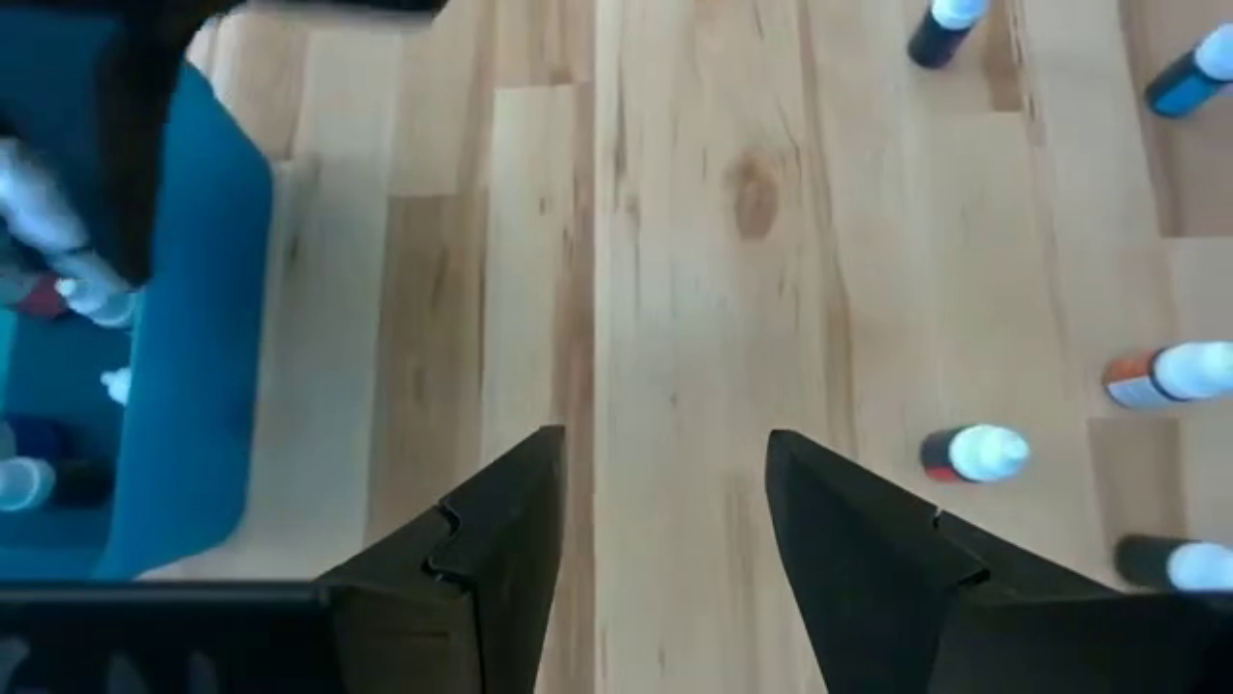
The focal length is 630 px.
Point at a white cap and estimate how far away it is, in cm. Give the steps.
Pixel: (991, 452)
Edges: (948, 453), (1029, 453)
Span in pixels = 1029 - 948 = 81 px
Physical span ≈ 2.5 cm
Depth = focal length × physical span / span in pixels = 630 × 2.5 / 81 = 19.4 cm
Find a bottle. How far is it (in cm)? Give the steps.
Pixel: (1166, 376)
Edges: (1165, 349), (1175, 404)
Span in pixels = √((1175 - 1165)² + (404 - 349)²) = 56 px
Physical span ≈ 1.8 cm
Depth = focal length × physical span / span in pixels = 630 × 1.8 / 56 = 20.2 cm
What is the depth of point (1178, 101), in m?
0.241
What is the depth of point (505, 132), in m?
0.267
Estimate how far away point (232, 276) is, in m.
0.239
